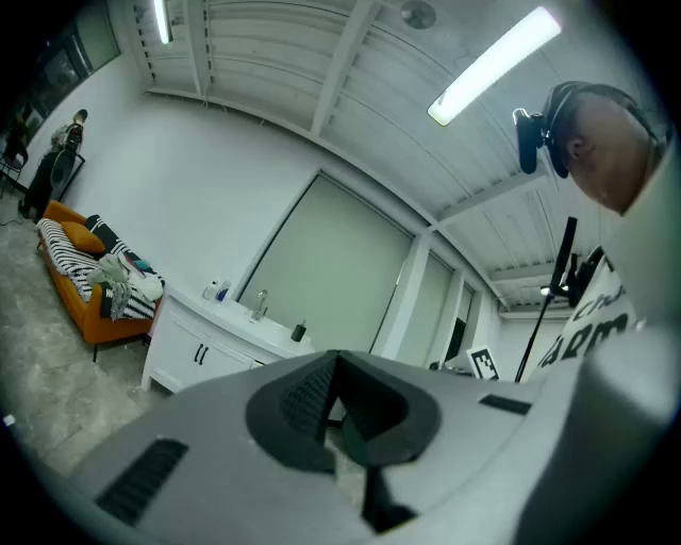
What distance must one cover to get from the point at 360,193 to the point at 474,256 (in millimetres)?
2050

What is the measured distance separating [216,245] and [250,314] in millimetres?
678

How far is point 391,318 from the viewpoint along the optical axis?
1777mm

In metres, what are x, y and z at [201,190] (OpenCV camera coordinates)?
(-1.355, -0.805, 1.187)

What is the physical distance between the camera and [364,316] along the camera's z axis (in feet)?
5.853

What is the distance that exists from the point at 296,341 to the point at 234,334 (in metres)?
0.555

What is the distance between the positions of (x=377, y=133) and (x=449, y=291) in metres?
2.422

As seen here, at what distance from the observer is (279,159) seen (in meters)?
1.513

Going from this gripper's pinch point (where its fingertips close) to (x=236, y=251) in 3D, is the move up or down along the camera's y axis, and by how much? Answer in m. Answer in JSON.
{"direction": "up", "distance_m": 0.226}

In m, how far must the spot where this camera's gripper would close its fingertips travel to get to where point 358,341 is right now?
1.790

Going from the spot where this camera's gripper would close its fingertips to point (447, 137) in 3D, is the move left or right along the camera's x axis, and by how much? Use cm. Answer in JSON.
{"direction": "right", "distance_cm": 102.1}

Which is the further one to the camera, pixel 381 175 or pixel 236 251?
pixel 381 175

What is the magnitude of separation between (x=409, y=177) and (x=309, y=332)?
211.9 centimetres

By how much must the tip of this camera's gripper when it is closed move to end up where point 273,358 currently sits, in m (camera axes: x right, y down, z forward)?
(-0.387, 0.451, 0.717)

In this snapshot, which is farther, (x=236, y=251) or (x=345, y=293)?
(x=345, y=293)

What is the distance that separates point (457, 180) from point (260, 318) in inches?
95.61

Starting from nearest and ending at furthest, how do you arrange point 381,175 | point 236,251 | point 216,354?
point 216,354 → point 236,251 → point 381,175

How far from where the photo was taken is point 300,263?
5.298ft

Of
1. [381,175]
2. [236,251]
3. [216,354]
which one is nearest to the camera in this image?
[216,354]

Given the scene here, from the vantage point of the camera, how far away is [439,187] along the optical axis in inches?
63.89

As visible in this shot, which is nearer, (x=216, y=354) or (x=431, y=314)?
(x=216, y=354)

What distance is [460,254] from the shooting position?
89.30 inches

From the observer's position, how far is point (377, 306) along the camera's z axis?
72.96 inches

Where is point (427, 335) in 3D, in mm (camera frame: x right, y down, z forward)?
(1259, 923, 2036)

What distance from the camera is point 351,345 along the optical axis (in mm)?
1697

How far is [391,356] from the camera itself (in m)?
1.621

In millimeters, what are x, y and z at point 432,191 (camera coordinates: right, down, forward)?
(1161, -1004, 1708)
